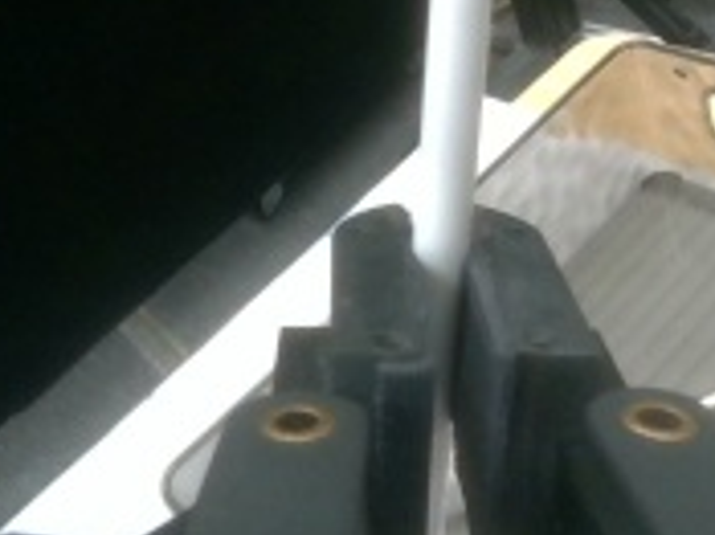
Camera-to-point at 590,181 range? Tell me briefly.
Roughly 1.3 feet from the viewpoint.

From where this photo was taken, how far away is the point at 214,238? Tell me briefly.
Maybe 4.8 feet.

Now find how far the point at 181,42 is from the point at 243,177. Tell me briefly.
Best guess: 0.9 feet.

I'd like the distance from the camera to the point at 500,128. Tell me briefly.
1.6 feet.

